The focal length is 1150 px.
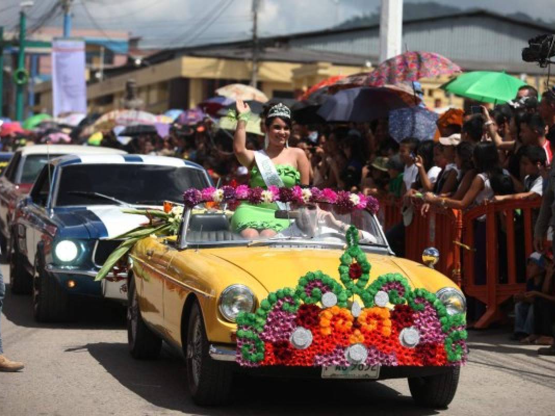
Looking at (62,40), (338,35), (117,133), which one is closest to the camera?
(117,133)

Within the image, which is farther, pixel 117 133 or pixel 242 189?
pixel 117 133

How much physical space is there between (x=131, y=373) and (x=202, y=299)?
1.76 m

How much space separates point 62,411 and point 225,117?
13.4m

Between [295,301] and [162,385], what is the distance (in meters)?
1.79

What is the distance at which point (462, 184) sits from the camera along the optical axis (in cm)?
1169

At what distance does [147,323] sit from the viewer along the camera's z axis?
895 cm

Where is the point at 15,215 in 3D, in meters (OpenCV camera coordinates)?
(-3.21, 0.09, 14.04)

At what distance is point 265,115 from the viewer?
1016cm

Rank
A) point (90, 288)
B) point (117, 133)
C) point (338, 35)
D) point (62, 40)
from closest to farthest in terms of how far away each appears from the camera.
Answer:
point (90, 288), point (117, 133), point (62, 40), point (338, 35)

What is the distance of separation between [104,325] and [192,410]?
4.41m

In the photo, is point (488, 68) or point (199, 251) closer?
point (199, 251)

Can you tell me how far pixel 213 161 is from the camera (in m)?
20.8

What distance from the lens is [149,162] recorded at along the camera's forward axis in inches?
494

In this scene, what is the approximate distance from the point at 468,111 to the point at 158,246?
18.9 ft

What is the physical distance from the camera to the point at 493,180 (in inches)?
446

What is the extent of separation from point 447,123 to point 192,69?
3881 cm

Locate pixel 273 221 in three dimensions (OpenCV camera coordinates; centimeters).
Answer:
(-3, 10, 839)

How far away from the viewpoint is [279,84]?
173 feet

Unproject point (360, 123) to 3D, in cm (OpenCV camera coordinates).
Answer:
(123, -126, 1703)

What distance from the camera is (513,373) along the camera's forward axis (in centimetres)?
909

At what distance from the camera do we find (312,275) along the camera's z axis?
689 centimetres

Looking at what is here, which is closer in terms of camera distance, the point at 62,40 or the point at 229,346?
the point at 229,346
